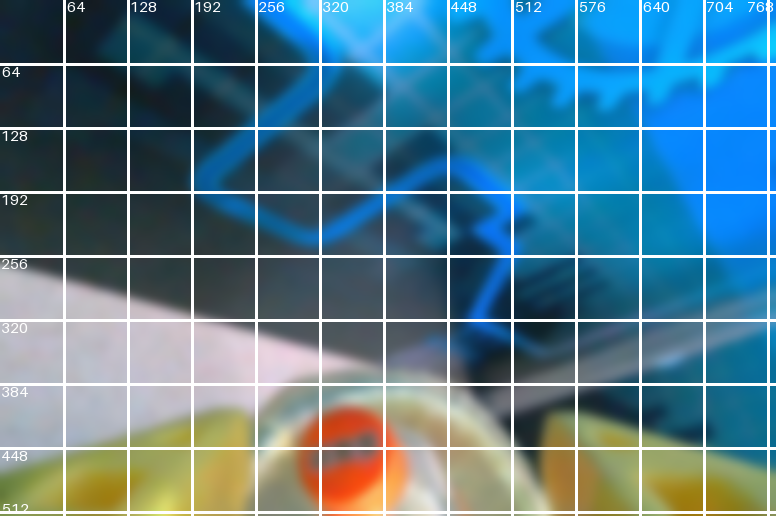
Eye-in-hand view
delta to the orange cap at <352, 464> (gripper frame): 0.5 inches to the left, then 2.3 inches down, then 1.7 inches forward.
